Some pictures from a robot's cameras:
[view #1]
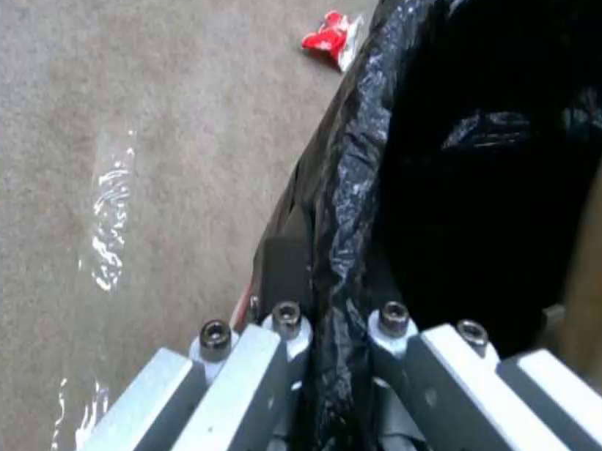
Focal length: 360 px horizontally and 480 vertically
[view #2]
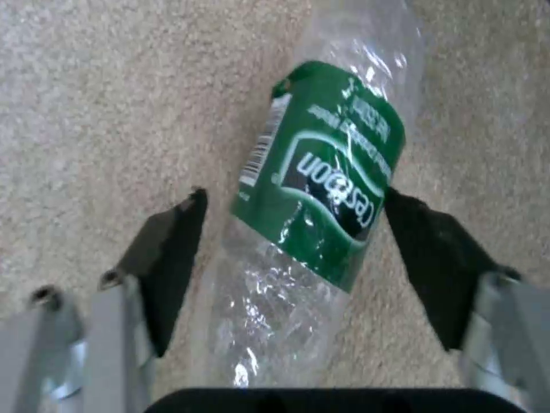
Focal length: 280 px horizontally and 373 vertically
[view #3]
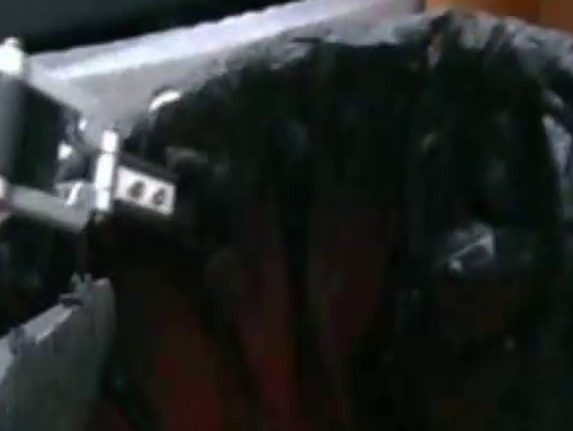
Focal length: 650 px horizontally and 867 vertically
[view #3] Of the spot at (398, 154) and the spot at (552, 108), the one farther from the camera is the spot at (398, 154).
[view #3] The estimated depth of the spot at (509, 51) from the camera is 24.3 cm.
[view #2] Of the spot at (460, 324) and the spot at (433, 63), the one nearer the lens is the spot at (460, 324).
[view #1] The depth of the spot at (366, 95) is 11.7 cm.
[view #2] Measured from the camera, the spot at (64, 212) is 13.7 cm away.
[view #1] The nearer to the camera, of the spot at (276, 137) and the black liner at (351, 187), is the black liner at (351, 187).
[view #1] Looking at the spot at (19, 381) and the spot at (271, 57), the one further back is the spot at (271, 57).
